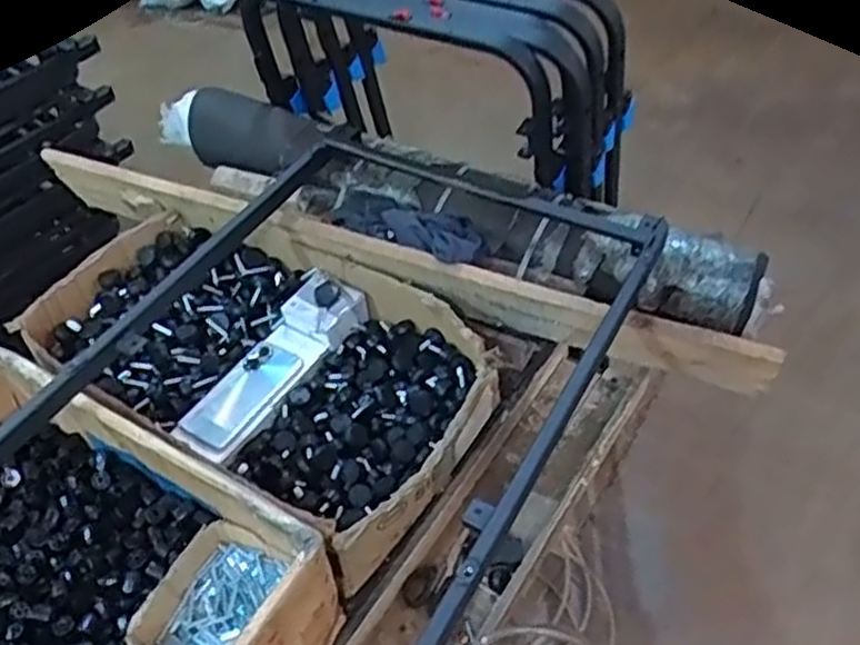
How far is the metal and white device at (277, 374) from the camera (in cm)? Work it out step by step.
Edges: (347, 285), (200, 454)
Actual size ≈ 29.0 cm
Apparent size = √((347 - 200)² + (454 - 285)²) = 224 px
Focal length ≈ 780 px
Distance from the camera = focal length · actual size / apparent size = 780 · 29.0 / 224 = 101.0 cm
